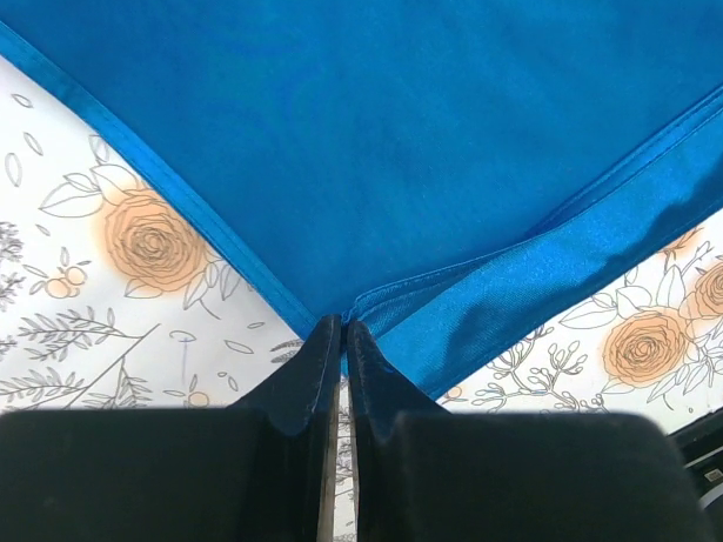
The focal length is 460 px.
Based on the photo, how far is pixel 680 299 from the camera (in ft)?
0.671

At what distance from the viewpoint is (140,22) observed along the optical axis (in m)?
0.154

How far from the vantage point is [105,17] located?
0.501 ft

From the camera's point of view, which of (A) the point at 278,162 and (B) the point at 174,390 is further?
(B) the point at 174,390

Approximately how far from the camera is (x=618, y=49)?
16.5 centimetres

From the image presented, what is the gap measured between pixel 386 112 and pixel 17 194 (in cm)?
14.5

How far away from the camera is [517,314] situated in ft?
0.659

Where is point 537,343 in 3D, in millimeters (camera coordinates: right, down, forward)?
(79, 33, 209)

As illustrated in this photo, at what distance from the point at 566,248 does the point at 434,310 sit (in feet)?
0.193

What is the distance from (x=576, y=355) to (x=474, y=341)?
0.164ft

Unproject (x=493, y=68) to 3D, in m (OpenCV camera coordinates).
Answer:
(0.047, -0.072, 0.165)

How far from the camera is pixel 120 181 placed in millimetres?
174

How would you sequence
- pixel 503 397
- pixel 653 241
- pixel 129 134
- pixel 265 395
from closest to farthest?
pixel 265 395, pixel 129 134, pixel 653 241, pixel 503 397

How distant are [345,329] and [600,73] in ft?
0.431

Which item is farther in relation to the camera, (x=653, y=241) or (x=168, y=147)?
(x=653, y=241)

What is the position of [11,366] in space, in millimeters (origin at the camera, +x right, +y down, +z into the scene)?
(-157, 43, 200)

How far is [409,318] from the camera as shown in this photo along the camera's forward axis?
7.78 inches

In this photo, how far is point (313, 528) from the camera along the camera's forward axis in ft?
0.212

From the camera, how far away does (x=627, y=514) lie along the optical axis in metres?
0.029

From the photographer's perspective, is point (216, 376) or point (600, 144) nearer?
point (600, 144)

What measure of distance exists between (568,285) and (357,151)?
0.105 m

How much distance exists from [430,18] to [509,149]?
0.180 ft

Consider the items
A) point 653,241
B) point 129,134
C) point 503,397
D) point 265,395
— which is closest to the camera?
point 265,395
